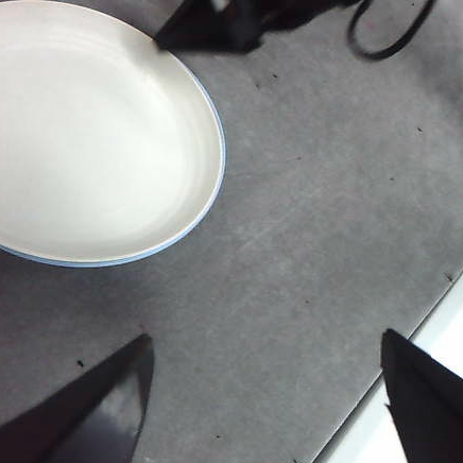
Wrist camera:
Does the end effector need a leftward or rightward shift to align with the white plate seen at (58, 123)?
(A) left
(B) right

(A)

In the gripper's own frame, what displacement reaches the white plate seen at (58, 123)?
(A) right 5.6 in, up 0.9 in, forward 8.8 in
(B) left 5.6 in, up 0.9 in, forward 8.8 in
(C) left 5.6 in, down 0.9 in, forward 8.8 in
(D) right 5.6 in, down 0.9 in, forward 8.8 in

(B)

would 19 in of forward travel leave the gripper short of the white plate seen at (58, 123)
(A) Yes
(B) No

(B)

